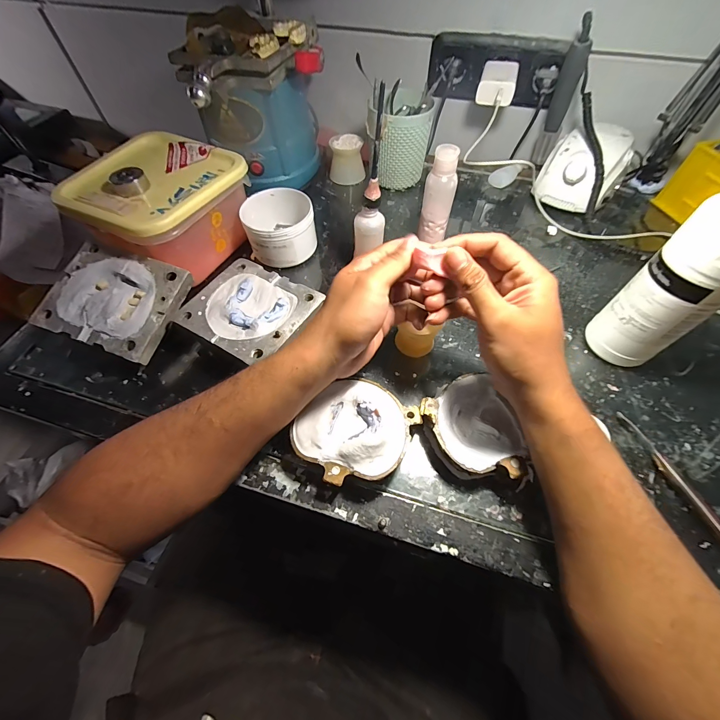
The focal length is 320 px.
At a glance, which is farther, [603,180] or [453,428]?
[603,180]

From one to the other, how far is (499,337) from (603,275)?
325mm

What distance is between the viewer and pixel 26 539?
0.706 ft

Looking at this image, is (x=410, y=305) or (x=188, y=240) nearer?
(x=410, y=305)

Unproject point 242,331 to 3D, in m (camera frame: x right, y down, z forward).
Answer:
(-0.124, -0.030, 0.341)

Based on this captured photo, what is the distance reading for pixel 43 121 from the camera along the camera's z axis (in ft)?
2.42

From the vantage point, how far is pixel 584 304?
0.41 m

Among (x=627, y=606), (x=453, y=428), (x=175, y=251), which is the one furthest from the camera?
(x=175, y=251)

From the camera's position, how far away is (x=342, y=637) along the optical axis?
0.46m

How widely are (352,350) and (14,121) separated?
1.00m

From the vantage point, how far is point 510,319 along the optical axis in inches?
8.96

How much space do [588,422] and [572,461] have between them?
0.095 feet

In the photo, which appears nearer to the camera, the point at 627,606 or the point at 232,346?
the point at 627,606

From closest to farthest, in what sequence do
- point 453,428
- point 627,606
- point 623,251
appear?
point 627,606
point 453,428
point 623,251

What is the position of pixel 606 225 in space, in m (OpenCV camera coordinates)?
(0.376, -0.206, 0.494)

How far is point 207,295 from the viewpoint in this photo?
0.36m

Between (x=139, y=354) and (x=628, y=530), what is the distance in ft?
1.43

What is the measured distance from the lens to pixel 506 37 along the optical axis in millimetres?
480

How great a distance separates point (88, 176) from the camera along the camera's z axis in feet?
1.27

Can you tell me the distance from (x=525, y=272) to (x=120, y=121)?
1.03m

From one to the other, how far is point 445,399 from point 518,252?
0.458 ft

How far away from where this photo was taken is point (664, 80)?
0.48 m

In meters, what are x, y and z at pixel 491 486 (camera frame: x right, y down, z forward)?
(0.119, 0.114, 0.293)
